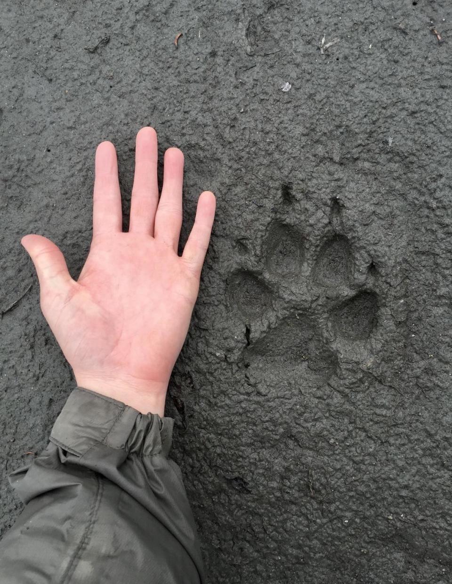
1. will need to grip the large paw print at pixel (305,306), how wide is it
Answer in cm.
About 11.4 cm.
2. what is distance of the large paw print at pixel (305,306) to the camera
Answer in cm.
The depth is 53.0 cm.
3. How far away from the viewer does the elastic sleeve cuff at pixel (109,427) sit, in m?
About 0.479 m.
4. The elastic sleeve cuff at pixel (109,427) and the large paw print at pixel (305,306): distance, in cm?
Around 16.4 cm.
